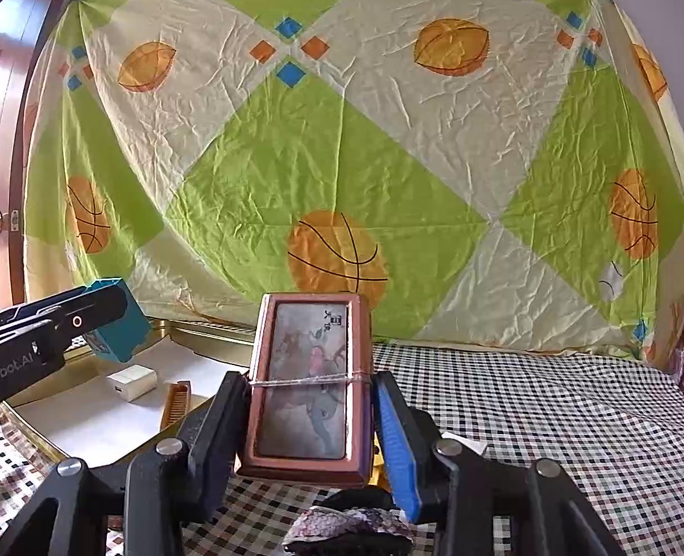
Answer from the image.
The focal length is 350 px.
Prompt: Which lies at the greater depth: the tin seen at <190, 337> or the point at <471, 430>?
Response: the tin seen at <190, 337>

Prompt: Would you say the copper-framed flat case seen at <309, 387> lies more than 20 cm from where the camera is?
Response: nope

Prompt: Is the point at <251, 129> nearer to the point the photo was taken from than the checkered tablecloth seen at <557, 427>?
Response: nope

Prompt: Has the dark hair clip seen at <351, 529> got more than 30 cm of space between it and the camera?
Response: nope

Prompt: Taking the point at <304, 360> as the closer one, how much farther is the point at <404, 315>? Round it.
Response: approx. 41 cm

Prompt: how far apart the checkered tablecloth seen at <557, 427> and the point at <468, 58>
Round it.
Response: approx. 54 cm

